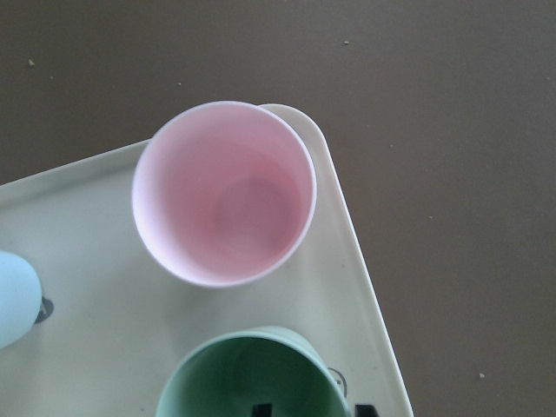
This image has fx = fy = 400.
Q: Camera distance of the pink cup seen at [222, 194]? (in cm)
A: 24.5 centimetres.
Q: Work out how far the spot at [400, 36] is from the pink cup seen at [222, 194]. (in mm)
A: 151 millimetres.
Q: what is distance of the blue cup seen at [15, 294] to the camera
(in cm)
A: 24.1 centimetres.
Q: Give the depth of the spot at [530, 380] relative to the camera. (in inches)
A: 8.7 inches.
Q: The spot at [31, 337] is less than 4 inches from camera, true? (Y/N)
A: N.
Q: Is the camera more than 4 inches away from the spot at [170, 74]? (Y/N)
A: Y.
